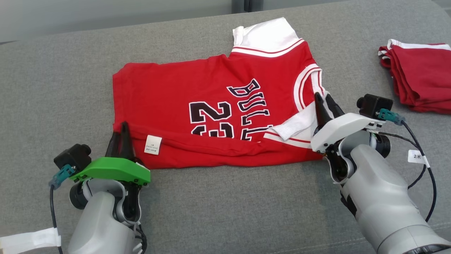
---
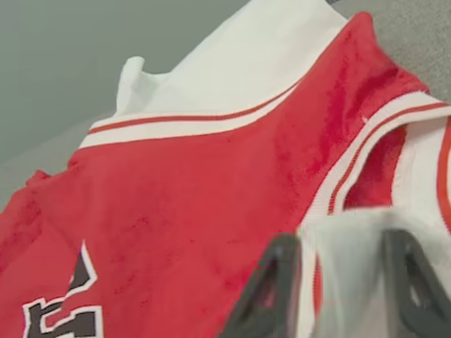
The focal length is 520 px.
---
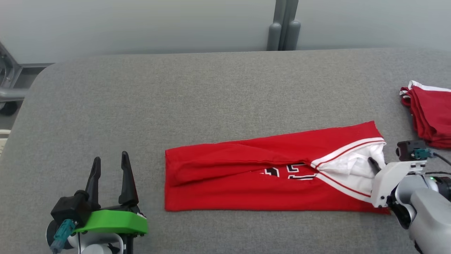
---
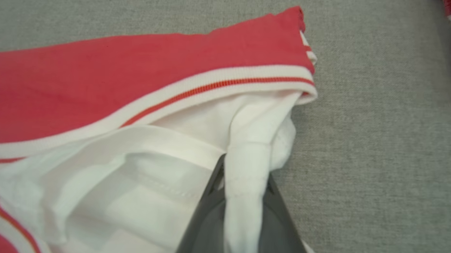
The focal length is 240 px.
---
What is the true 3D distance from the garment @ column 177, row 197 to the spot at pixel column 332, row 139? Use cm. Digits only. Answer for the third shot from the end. 6.8
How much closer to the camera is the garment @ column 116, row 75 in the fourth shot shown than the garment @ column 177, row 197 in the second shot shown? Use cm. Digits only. 7.6
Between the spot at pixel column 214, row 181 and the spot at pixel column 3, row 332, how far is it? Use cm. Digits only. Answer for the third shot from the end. 11.2
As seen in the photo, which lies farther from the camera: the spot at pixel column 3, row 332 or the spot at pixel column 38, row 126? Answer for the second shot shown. spot at pixel column 38, row 126
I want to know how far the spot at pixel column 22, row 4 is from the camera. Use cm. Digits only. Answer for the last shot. 18.6
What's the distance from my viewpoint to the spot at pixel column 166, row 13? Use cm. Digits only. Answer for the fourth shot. 16.7
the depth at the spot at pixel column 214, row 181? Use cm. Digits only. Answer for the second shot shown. 21.4
